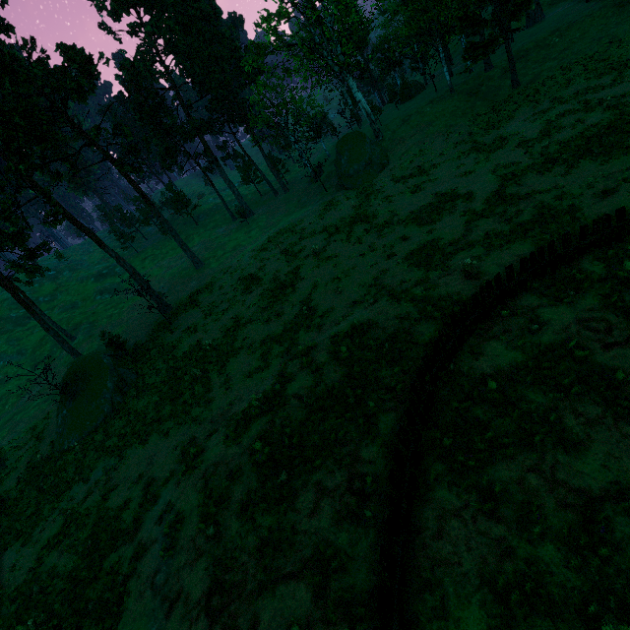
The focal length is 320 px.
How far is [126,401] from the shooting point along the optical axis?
22750 millimetres

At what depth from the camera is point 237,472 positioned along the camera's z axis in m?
10.0

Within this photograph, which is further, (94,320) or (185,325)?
(94,320)

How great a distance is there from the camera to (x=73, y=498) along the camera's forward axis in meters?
16.7

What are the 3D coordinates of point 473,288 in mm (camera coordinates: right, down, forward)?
(6261, -1027, 12406)

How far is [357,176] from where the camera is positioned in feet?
120

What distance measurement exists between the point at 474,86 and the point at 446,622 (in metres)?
43.7

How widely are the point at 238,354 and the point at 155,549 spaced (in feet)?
35.8

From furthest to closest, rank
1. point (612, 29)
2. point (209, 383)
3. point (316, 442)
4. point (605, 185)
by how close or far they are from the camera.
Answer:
point (612, 29), point (209, 383), point (605, 185), point (316, 442)

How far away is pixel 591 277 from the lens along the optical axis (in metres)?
10.9

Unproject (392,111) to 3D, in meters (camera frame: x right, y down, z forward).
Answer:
(12.08, -31.78, 49.25)

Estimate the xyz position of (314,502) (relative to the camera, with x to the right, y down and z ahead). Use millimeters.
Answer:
(-13, 4837, 8125)

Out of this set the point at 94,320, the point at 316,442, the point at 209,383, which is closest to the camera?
the point at 316,442

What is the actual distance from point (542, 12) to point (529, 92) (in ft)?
77.4

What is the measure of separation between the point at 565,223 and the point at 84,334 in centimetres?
5188

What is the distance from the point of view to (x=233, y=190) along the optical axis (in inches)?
2055

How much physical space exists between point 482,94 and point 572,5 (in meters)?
17.6

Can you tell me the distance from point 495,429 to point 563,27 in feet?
139

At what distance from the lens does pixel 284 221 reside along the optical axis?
4169 cm

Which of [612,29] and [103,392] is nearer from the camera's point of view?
[103,392]

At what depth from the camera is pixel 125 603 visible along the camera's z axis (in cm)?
934

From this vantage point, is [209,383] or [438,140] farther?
[438,140]

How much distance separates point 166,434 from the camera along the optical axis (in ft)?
54.9
